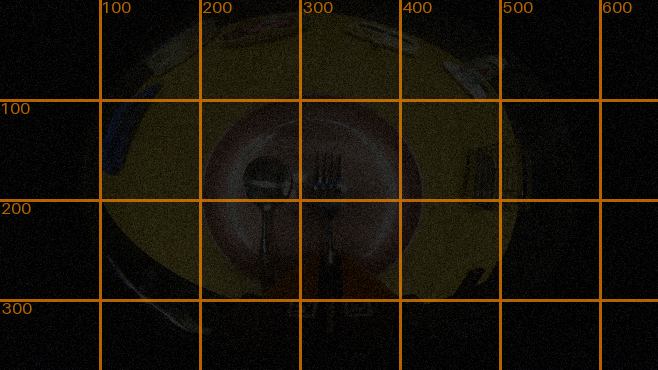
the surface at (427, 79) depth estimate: 19.4 cm
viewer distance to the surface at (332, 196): 14.2 cm
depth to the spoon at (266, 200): 13.4 cm
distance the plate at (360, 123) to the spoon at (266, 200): 12.0 cm
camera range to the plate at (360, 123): 15.2 cm
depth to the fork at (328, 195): 14.3 cm
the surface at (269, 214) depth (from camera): 14.8 cm
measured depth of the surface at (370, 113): 14.5 cm
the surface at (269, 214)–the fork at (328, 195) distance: 5.9 cm
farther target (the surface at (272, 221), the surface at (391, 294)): the surface at (272, 221)
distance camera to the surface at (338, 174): 14.8 cm
